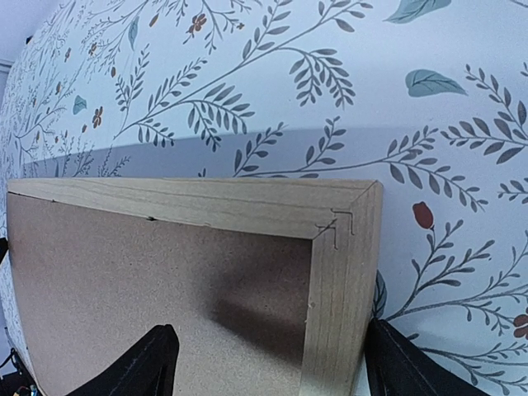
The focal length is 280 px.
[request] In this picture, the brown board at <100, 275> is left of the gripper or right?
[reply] left
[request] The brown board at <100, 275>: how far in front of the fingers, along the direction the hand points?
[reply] 0.061 meters
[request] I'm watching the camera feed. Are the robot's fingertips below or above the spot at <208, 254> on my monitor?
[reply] below
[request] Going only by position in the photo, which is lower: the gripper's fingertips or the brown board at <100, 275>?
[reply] the gripper's fingertips
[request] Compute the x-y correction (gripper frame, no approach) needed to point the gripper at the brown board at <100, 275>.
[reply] left: 0.111 meters, down: 0.029 meters
